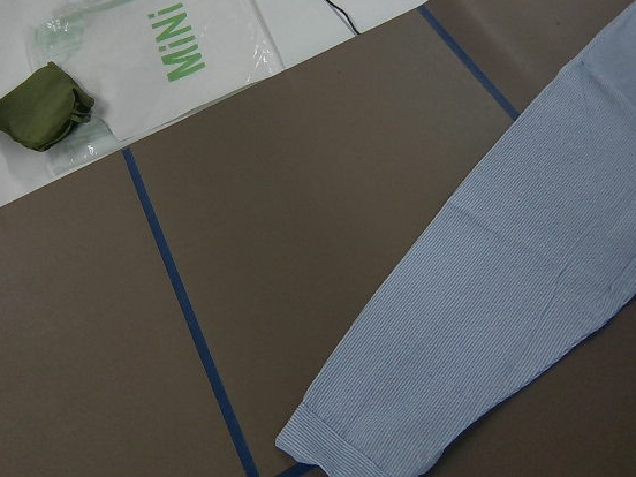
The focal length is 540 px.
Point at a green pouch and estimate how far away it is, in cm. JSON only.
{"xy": [39, 113], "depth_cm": 74.8}
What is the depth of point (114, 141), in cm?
76.3
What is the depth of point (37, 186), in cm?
74.3
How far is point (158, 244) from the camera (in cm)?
56.9
